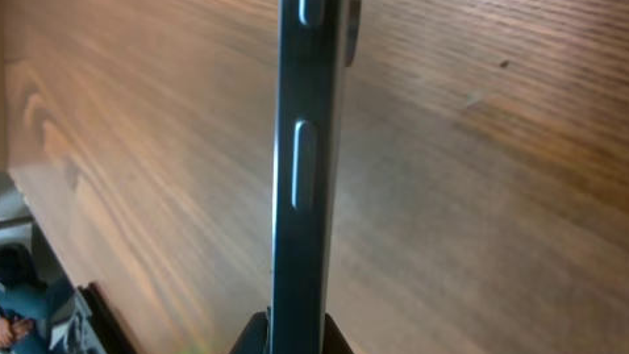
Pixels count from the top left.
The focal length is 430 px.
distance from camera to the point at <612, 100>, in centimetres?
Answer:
14 centimetres.
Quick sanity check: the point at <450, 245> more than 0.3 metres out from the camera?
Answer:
Nope.
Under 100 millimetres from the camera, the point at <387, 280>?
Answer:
Nope.
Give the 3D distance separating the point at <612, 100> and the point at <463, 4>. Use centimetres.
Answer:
6 centimetres.
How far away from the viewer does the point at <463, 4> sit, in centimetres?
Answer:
16 centimetres.
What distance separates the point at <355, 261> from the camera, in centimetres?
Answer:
21 centimetres.
